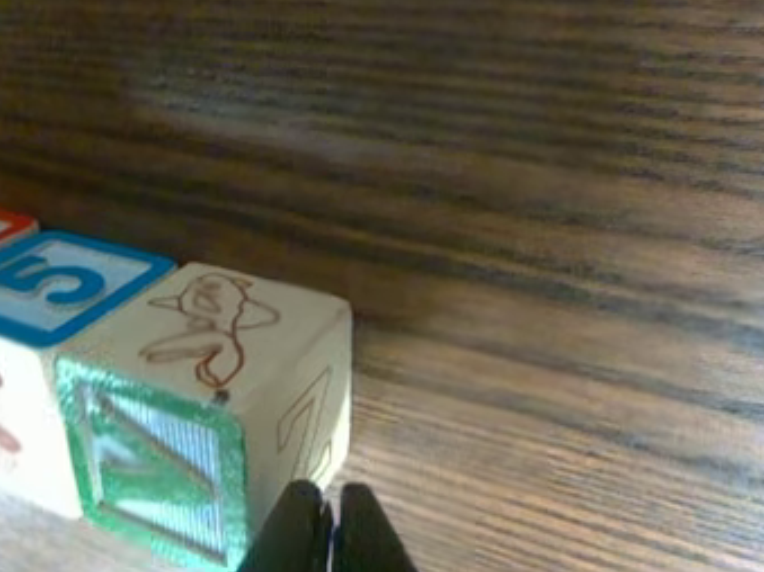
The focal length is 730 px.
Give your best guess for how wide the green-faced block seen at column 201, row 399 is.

Approx. 0.041 m.

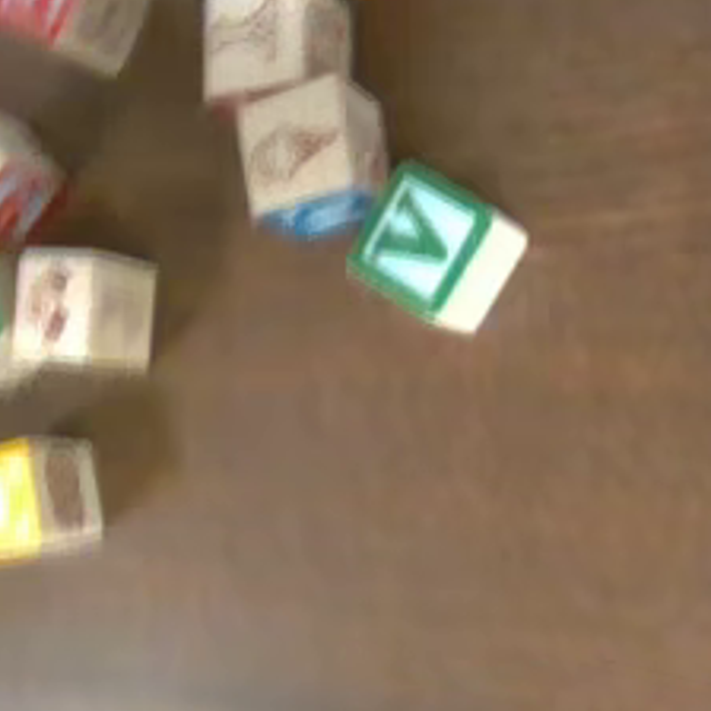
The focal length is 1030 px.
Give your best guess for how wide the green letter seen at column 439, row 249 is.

Approx. 0.039 m.

